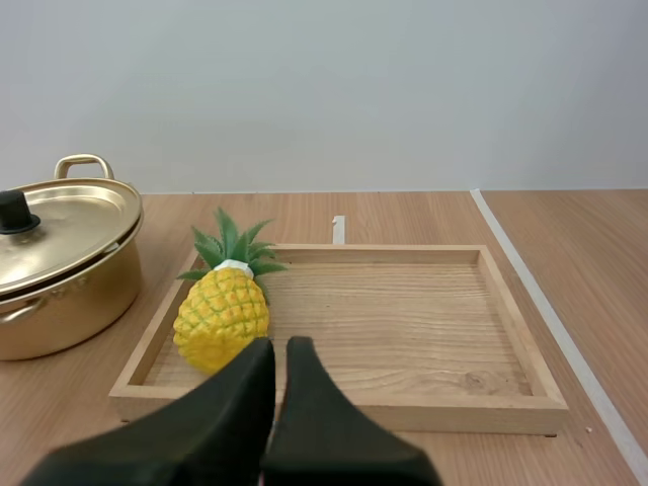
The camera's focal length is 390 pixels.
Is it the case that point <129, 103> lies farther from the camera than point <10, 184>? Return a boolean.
False
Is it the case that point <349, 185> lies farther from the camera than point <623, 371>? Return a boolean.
True
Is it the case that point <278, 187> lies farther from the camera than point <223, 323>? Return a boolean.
True
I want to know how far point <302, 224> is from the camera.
428 mm
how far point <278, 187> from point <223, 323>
289 mm
